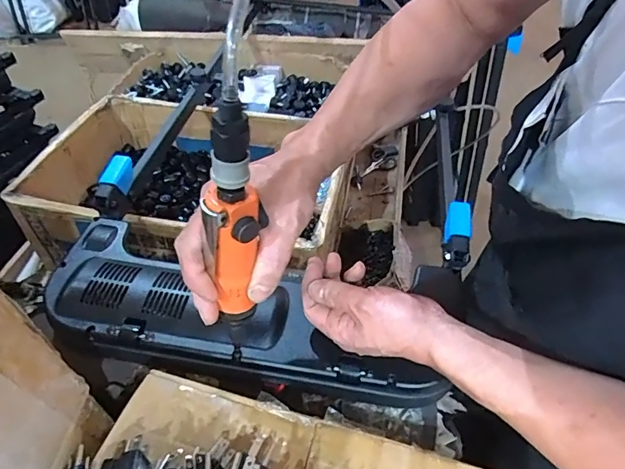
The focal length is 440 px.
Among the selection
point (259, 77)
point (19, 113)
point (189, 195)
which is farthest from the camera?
point (19, 113)

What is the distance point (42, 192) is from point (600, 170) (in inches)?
32.57

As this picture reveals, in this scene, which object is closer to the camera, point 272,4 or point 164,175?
point 164,175

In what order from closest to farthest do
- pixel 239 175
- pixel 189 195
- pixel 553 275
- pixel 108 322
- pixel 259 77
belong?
pixel 239 175
pixel 553 275
pixel 108 322
pixel 189 195
pixel 259 77

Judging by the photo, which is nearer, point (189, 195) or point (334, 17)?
point (189, 195)

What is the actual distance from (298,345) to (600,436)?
0.883ft

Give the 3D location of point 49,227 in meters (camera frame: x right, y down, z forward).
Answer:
(-0.430, -0.011, 0.715)

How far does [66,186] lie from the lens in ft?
2.722

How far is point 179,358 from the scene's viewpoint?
18.35 inches

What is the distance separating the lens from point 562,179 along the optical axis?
12.69 inches

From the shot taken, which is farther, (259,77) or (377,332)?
(259,77)

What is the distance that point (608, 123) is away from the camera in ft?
0.888

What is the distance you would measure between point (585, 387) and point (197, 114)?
0.799 metres

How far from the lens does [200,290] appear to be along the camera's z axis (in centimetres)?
33.1

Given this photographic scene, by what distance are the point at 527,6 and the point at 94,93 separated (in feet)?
8.800

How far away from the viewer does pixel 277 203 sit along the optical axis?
1.131ft

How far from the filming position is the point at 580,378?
35.5 centimetres

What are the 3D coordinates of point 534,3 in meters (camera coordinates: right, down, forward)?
(0.202, -0.210, 0.398)

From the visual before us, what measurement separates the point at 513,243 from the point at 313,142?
20.0 centimetres

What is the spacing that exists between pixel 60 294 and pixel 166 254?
21.1 cm

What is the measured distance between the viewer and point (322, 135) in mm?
376

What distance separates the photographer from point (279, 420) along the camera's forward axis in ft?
1.270

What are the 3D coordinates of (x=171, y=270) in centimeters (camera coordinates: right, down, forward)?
(-16.8, 4.3, 52.0)
